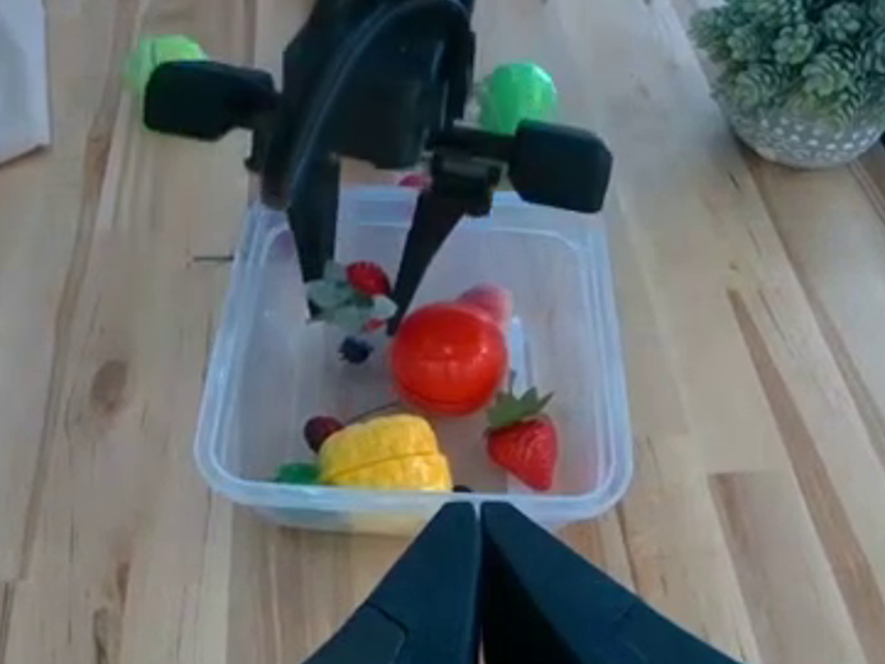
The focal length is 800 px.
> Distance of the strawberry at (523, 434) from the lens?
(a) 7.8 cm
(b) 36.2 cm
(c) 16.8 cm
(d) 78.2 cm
b
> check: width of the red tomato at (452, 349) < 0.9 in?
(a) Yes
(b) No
b
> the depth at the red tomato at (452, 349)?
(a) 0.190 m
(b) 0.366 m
b
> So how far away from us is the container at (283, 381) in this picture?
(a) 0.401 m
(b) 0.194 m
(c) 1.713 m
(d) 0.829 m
a
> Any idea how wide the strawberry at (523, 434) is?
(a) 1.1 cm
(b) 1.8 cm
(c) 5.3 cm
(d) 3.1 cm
d
